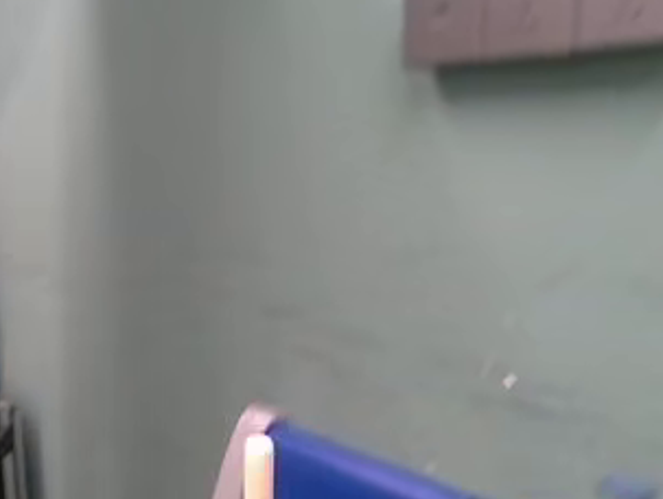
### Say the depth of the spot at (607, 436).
approximately 30.1 in

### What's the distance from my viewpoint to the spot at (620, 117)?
approximately 29.3 in

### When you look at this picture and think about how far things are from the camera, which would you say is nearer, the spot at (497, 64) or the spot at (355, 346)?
the spot at (497, 64)

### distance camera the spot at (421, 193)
approximately 35.2 in

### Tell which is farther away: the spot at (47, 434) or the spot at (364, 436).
the spot at (47, 434)

